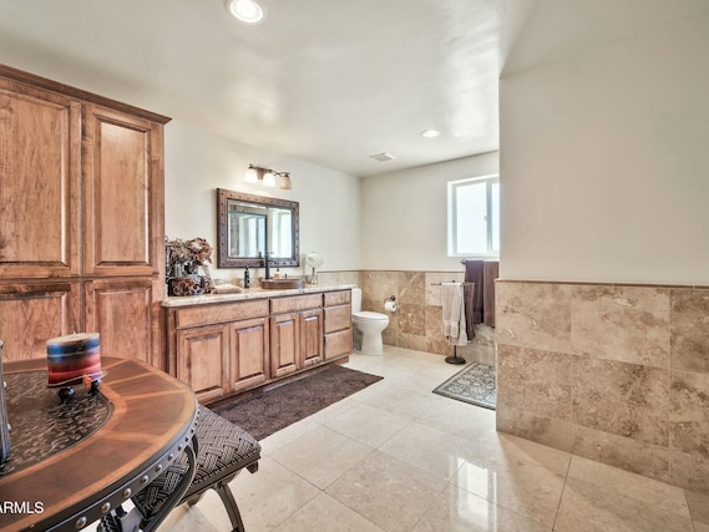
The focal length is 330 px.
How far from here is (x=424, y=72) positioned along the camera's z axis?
210cm

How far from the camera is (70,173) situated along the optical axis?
187 cm

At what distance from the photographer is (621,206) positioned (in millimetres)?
1830

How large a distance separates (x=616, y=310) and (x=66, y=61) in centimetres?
347

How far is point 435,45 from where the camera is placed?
183cm

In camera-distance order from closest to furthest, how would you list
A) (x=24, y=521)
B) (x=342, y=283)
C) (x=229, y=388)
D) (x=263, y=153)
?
1. (x=24, y=521)
2. (x=229, y=388)
3. (x=263, y=153)
4. (x=342, y=283)

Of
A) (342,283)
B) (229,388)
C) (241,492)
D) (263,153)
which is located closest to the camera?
(241,492)

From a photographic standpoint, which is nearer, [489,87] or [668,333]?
[668,333]

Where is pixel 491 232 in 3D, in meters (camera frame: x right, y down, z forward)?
(1.53, -0.38, 3.64)

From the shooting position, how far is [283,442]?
6.77 feet

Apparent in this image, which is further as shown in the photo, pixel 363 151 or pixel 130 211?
pixel 363 151

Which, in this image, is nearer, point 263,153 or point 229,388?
point 229,388

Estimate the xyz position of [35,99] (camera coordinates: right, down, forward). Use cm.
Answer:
(-174, -91, 177)

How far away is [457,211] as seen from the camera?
12.9ft

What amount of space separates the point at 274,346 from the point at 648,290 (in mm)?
2606

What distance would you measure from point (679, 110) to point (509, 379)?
5.74 ft

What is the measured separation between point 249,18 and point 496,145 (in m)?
2.70

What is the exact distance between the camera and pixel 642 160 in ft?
5.81

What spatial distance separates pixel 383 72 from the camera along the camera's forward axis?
6.86 feet

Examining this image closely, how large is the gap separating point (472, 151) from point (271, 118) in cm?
218

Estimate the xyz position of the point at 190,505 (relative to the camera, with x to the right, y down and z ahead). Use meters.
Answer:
(-0.77, 1.12, 1.52)

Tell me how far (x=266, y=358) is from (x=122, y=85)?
2.25 meters

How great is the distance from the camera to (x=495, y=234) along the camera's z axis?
11.8ft
